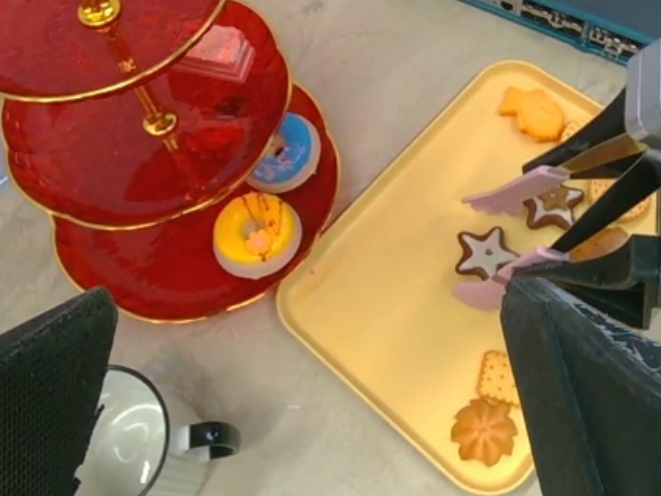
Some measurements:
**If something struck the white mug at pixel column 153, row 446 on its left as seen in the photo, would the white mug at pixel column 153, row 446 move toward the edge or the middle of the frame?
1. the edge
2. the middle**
2

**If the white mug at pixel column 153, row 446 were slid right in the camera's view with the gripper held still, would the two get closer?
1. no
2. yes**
2

